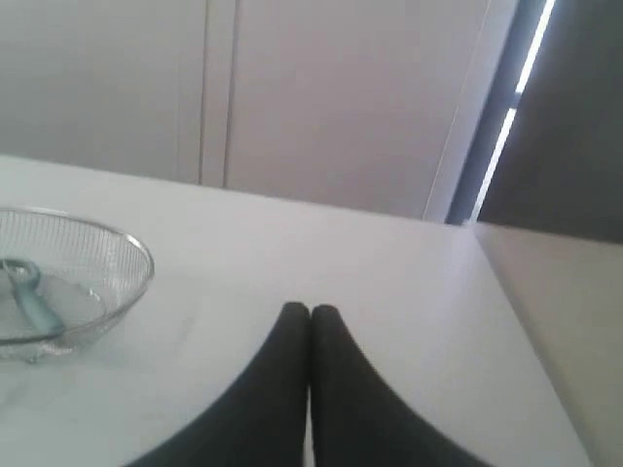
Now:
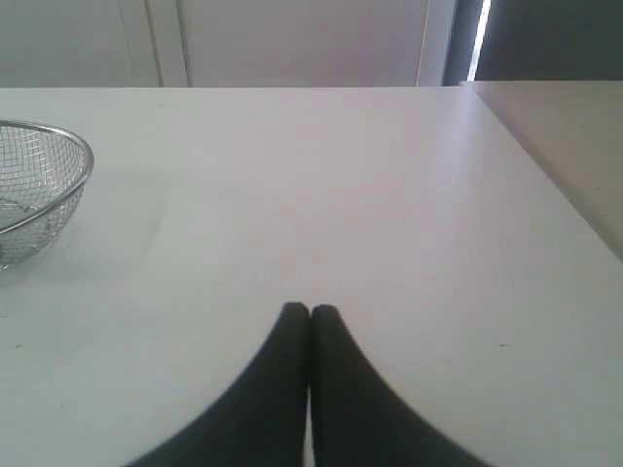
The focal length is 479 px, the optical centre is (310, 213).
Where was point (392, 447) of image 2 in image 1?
on the gripper
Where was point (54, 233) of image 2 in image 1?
[113, 326]
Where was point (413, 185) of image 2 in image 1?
[408, 323]
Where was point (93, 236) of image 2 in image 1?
[141, 330]
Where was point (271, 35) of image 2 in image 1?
[306, 148]
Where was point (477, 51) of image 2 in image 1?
[485, 188]
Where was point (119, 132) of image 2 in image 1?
[169, 229]
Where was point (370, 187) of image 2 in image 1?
[372, 318]
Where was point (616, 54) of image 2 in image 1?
[606, 217]
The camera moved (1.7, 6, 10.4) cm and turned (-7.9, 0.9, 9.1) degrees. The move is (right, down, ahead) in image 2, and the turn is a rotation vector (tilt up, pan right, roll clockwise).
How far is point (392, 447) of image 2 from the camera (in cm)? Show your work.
Same point in image 1: it moves with the camera, so can't triangulate
Depth ≈ 6.1 cm
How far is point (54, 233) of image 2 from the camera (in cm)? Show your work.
Same point in image 1: (113, 326)
Lens distortion: small
With the camera's turn undone = (113, 326) rotated by (7.9, -0.9, -9.1) degrees = (124, 288)
Shift in x = 124 − 54 = 70 px
Pixels from centre = 124 − 310 = -186 px
Depth = (focal length × move right − pixels from centre × move ahead) / shift = (479 × 1.7 − (-186) × 10.4) / 70 = (814.3 − (-1934.4)) / 70 = 2748.7 / 70 = 39.3 cm
